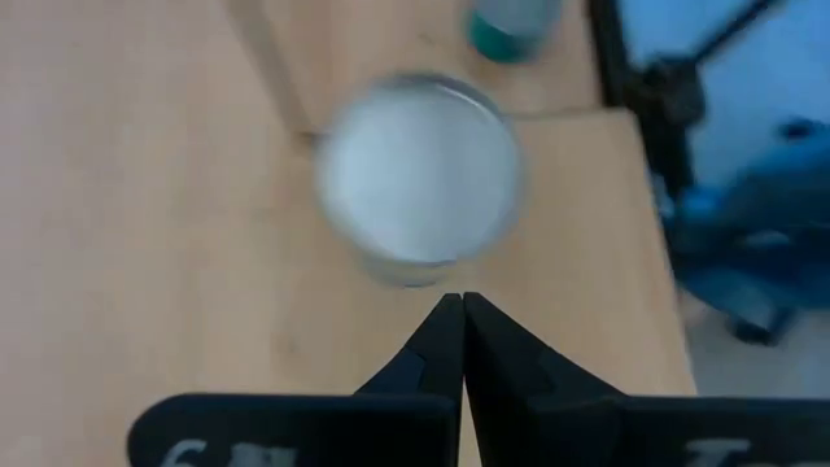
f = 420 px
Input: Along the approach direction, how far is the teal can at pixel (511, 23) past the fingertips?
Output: 222 millimetres.
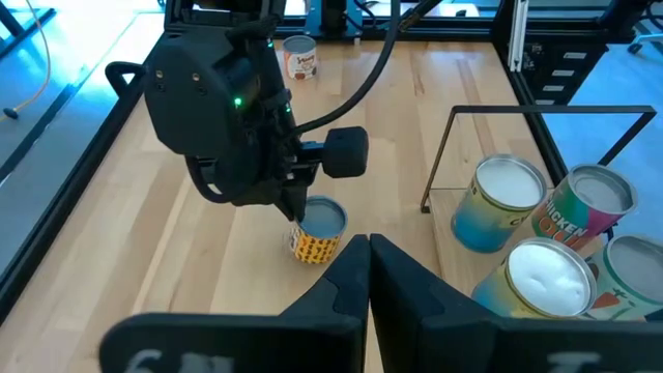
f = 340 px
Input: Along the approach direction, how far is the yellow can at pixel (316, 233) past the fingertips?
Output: 262 millimetres.
